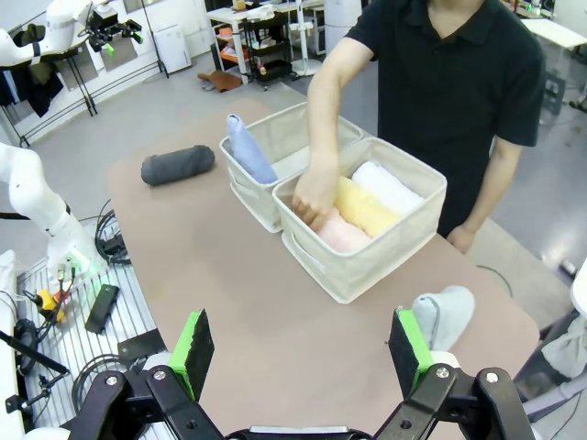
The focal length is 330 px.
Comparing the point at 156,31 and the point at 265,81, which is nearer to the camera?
the point at 265,81

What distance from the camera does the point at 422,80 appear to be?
0.617 m

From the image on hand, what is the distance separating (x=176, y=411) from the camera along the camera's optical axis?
7.9cm

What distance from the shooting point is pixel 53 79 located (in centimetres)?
290.9

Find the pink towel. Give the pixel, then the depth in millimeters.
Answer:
(341, 234), 619 millimeters

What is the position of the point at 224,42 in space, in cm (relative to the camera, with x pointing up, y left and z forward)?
(201.9, 75.0, 318.9)

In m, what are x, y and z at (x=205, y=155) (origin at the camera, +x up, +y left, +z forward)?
(0.199, 0.238, 0.873)

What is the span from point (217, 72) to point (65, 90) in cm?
196.3

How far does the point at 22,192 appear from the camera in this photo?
62.3 centimetres

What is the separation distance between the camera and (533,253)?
1604mm

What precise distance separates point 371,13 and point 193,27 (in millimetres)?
3969

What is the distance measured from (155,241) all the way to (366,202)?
499mm

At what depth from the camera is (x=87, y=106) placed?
3279mm

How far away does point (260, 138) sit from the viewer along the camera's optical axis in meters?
0.821

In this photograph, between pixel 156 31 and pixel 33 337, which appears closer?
pixel 33 337

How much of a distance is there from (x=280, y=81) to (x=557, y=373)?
3.196 metres

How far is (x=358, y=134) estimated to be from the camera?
0.735m

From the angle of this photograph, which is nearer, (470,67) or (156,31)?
(470,67)
